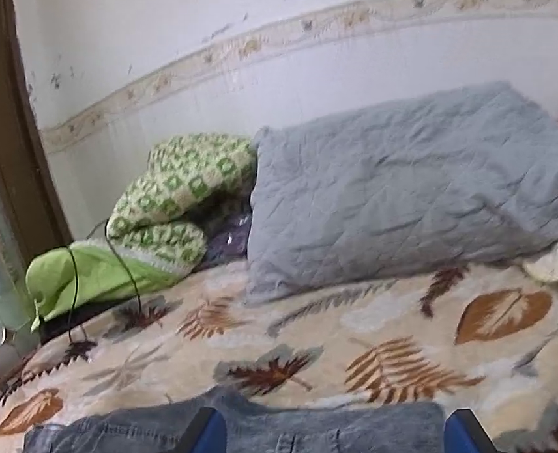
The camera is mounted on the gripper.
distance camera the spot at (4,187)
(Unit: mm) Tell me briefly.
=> About 1116 millimetres.
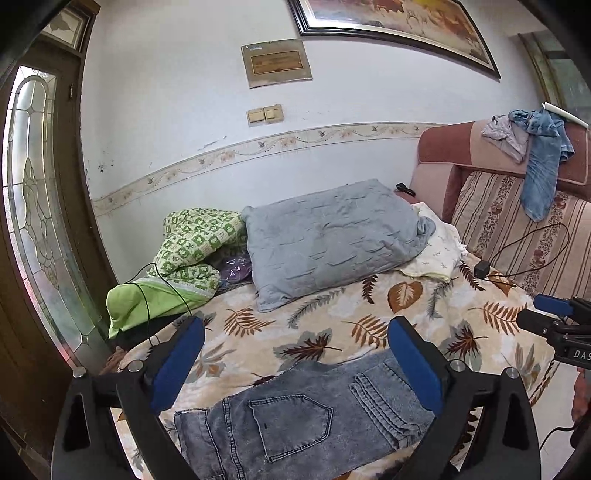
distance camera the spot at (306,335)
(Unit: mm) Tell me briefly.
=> About 546 millimetres.
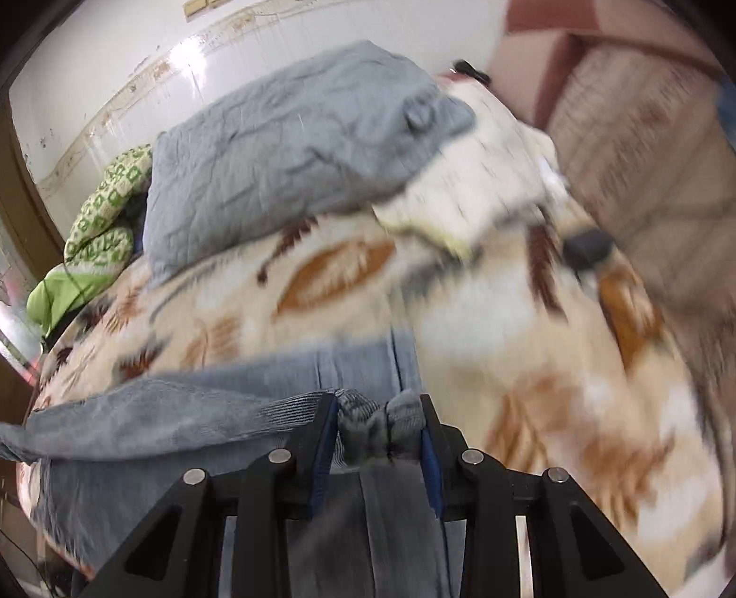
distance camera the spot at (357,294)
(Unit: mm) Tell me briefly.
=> About 317 millimetres.
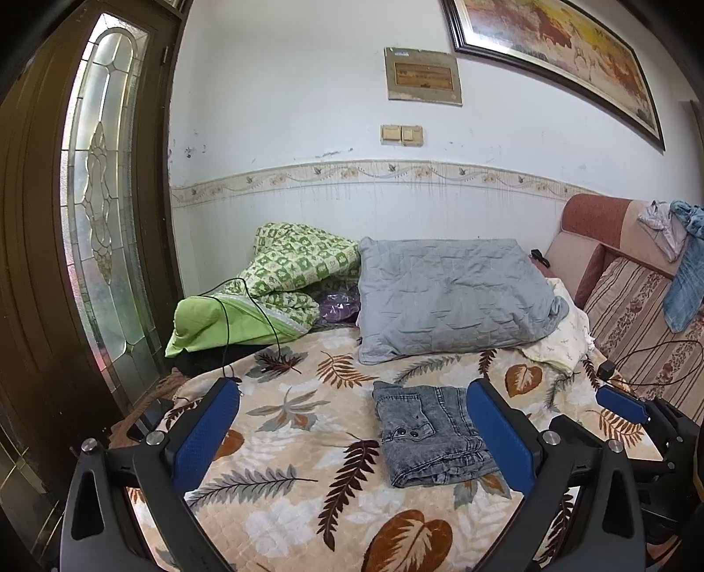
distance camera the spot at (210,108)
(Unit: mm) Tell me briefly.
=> About 890 millimetres.
